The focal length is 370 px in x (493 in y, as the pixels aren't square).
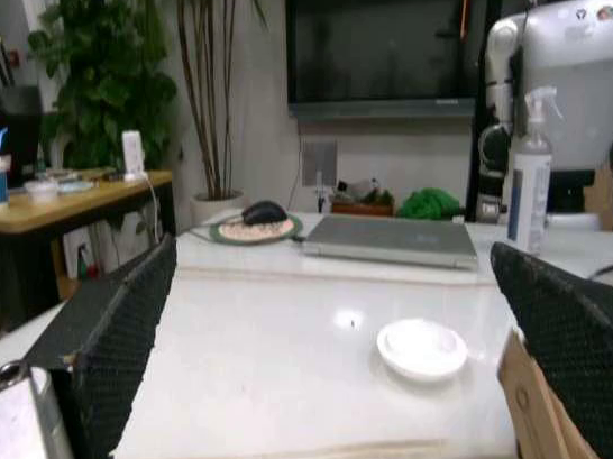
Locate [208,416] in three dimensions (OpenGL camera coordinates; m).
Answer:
(-0.095, -0.137, -0.347)

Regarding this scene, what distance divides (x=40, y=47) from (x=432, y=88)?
250.2cm

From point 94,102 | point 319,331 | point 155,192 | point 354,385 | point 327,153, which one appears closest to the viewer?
point 354,385

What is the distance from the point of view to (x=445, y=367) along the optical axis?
0.38 metres

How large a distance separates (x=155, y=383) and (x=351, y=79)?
211.2 cm

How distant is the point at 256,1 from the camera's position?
225.8 cm

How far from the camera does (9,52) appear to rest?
284.9cm

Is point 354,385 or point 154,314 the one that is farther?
point 354,385

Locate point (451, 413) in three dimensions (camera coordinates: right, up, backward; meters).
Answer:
(0.138, -0.131, -0.346)

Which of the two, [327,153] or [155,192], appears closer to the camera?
[155,192]

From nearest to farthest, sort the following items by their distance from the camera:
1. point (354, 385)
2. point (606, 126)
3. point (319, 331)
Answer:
point (354, 385) → point (319, 331) → point (606, 126)

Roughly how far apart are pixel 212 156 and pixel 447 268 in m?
2.21

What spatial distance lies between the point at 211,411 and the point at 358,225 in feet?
1.65

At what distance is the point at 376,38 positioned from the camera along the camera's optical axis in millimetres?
2200

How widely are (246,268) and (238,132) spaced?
2.16 metres

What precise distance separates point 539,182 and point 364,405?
473 mm

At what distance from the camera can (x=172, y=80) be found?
2582mm

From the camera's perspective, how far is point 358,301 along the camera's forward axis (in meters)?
0.53

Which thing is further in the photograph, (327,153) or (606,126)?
(327,153)

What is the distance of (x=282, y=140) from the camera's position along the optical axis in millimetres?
2597

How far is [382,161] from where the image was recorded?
2.44 metres

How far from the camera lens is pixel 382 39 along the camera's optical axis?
7.184 ft

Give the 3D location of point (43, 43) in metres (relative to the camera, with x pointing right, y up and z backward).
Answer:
(-1.731, 0.919, -2.350)
